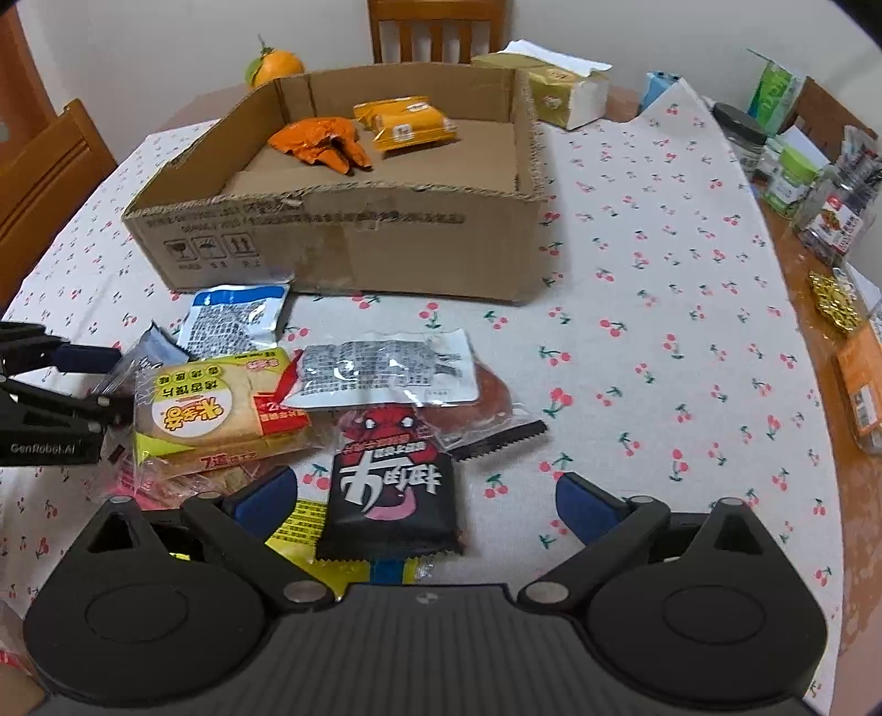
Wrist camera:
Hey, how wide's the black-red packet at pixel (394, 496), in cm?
5.2
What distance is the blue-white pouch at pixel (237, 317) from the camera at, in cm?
22.9
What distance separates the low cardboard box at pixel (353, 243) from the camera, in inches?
8.0
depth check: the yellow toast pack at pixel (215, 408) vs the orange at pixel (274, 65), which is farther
orange
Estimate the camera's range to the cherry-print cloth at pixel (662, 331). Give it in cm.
22.3
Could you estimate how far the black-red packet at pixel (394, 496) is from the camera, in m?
0.158
